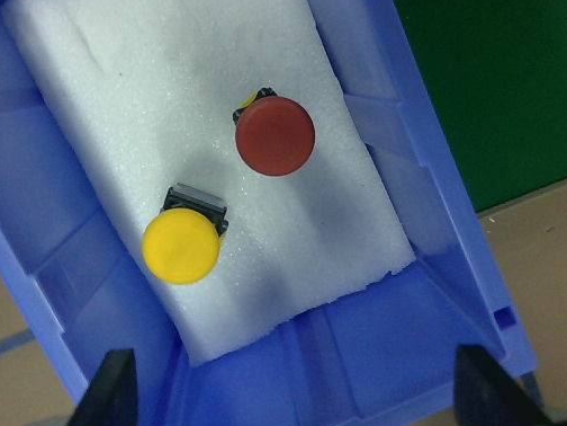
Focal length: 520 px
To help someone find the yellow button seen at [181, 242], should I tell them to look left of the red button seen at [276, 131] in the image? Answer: yes
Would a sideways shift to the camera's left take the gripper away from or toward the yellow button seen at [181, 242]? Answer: toward
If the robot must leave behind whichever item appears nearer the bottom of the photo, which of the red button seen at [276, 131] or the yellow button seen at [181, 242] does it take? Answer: the red button
